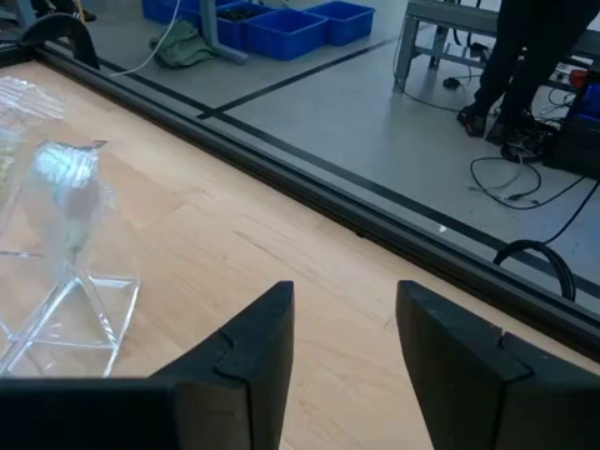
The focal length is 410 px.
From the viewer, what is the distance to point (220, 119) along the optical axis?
224.5cm

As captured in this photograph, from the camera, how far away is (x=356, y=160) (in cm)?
198.7

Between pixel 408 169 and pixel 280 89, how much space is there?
3.547ft

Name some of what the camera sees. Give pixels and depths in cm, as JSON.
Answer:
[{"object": "cup", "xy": [54, 269], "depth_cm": 29.0}]

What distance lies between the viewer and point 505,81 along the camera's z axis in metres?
2.07

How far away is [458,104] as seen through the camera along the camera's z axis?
2.51m

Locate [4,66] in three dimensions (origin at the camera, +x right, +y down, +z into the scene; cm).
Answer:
(-40.7, -21.8, 55.7)

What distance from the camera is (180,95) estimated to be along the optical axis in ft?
8.07

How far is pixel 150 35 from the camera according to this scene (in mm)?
3174

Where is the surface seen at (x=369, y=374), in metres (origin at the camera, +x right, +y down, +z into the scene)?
(0.041, 0.088, 0.238)

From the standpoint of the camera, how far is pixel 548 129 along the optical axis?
6.829 feet

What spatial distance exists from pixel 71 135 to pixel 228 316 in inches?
11.74

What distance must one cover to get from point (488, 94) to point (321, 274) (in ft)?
7.27

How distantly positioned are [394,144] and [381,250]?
1.90m

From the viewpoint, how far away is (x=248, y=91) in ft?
8.34

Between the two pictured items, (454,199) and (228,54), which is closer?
(454,199)

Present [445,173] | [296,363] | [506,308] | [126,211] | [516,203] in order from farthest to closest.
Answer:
1. [445,173]
2. [516,203]
3. [126,211]
4. [506,308]
5. [296,363]

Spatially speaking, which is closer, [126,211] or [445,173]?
[126,211]
